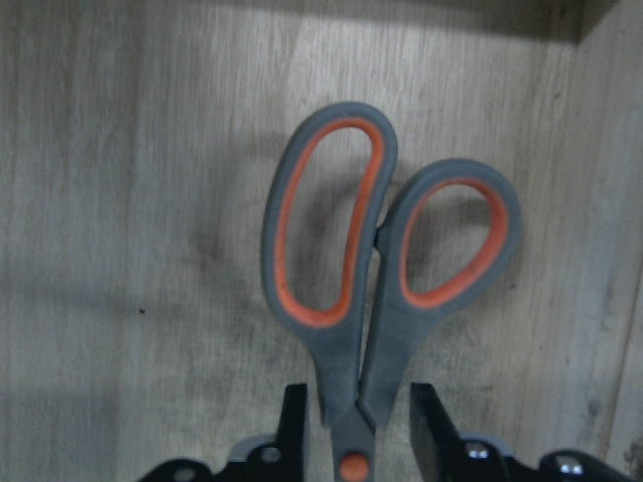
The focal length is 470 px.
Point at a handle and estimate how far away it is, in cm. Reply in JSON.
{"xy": [332, 331], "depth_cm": 14.8}
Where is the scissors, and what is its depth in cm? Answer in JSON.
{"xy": [356, 401], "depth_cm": 16.5}
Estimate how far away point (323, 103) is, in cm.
16.1
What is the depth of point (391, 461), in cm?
18.8
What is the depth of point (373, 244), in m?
0.15
